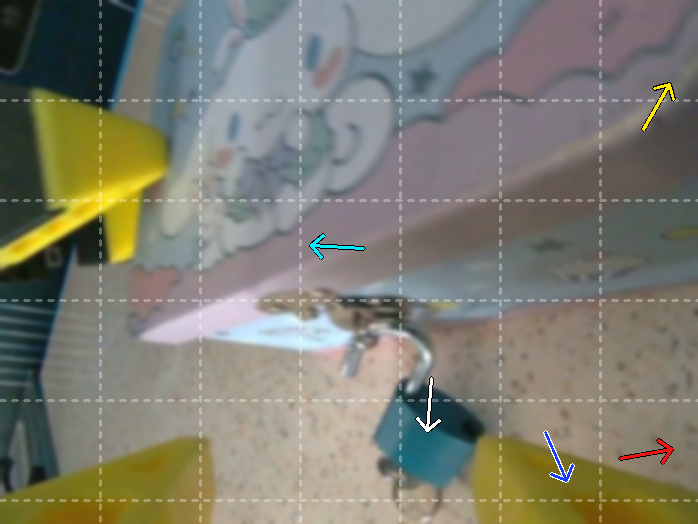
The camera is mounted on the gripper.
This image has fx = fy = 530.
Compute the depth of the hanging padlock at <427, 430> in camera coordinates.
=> 13.3 cm or so.
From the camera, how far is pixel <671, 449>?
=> It's roughly 11.0 cm from the lens.
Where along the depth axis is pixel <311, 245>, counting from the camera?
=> That's 9.3 cm.
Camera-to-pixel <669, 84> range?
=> 5.1 cm from the camera.
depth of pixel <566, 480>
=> Close to 7.4 cm.
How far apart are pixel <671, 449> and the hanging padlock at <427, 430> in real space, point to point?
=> Best guess: 5.3 cm.
